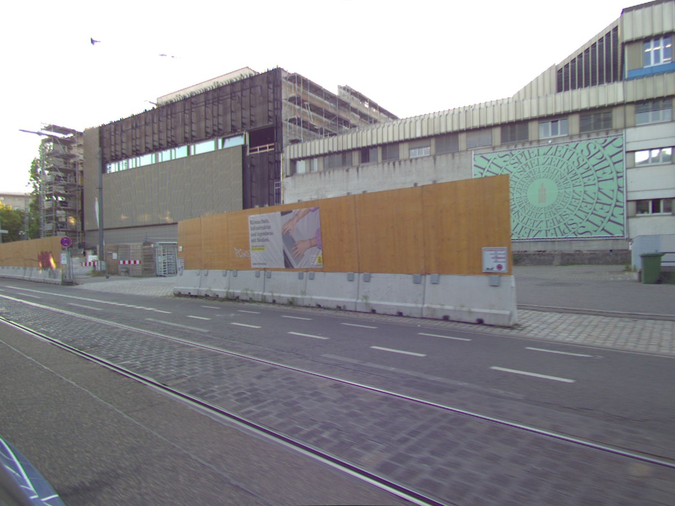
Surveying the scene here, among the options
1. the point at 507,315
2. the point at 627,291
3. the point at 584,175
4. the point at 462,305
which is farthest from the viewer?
the point at 584,175

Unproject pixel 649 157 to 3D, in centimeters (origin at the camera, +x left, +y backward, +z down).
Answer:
(-1916, -2528, -567)

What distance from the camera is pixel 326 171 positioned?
38700 millimetres

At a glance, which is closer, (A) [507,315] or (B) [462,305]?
(A) [507,315]

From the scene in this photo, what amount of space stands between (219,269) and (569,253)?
20852 millimetres

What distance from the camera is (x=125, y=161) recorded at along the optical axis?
56693 millimetres

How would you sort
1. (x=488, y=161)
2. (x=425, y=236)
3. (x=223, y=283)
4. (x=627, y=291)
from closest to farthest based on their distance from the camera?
(x=425, y=236), (x=627, y=291), (x=223, y=283), (x=488, y=161)

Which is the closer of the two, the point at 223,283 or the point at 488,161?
the point at 223,283

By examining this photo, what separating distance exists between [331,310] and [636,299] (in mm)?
7989

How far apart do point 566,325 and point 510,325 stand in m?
1.23

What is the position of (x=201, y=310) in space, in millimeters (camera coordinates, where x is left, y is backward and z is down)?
(3973, -12423, 1633)

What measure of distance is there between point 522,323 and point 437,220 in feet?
9.10

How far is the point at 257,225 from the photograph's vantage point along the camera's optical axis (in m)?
13.8

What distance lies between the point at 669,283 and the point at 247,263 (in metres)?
14.4

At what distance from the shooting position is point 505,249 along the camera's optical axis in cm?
837

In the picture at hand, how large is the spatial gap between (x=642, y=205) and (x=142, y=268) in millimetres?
33861

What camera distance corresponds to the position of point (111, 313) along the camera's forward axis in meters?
11.8

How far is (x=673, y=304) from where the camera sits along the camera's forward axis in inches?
391

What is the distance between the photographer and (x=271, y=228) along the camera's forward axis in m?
13.3

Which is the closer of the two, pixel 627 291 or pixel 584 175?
pixel 627 291

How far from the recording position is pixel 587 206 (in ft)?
88.0

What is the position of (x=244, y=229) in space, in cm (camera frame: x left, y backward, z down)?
(312, -1427, -78)

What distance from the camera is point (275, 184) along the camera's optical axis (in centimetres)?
4057
